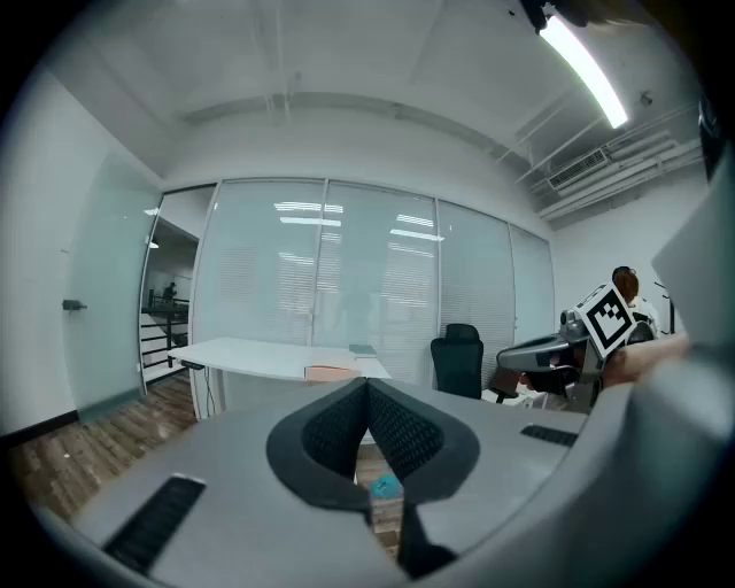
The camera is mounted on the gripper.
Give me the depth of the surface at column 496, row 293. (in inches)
64.0 inches.
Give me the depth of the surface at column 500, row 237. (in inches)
67.6 inches.
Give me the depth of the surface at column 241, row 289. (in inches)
48.8 inches.
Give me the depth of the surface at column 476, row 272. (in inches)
63.0 inches.
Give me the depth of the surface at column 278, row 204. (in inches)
53.4 inches.
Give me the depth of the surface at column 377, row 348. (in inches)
54.4 inches.
